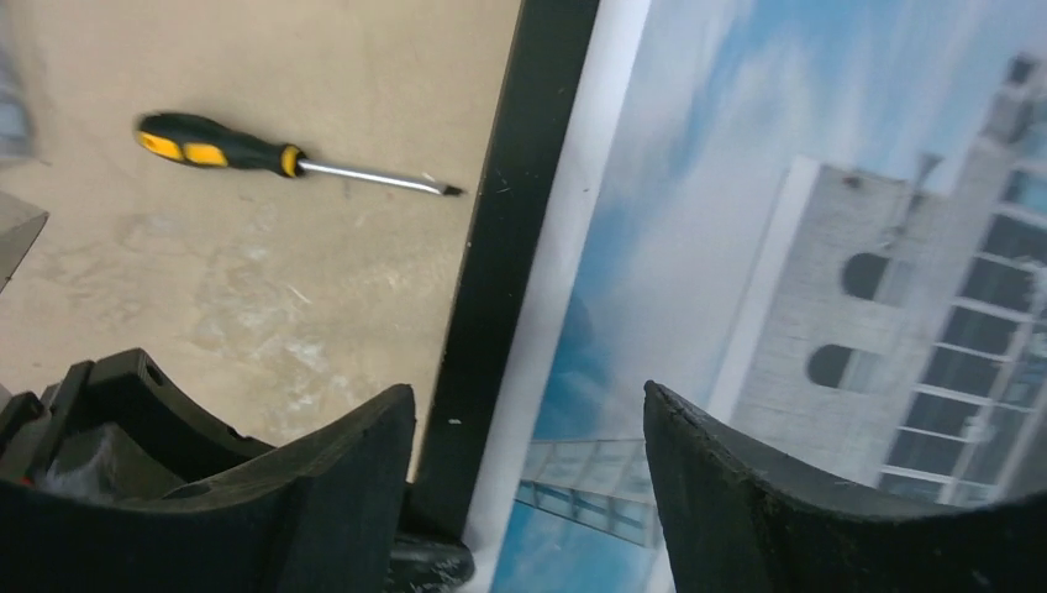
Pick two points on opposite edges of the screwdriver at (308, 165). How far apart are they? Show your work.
Actual span: about 18.1 cm
Edges: (137, 128), (437, 194)
Span in the image = sqrt((437 - 137)^2 + (194 - 128)^2) = 307 px
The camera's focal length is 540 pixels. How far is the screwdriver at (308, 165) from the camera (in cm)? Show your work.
Depth = focal length * actual span / span in the image = 540 * 18.1 / 307 = 31.8 cm
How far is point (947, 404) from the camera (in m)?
0.250
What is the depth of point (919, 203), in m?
0.236
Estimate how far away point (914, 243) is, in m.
0.238
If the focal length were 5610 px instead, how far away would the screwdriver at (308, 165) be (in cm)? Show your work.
Depth = focal length * actual span / span in the image = 5610 * 18.1 / 307 = 330.8 cm
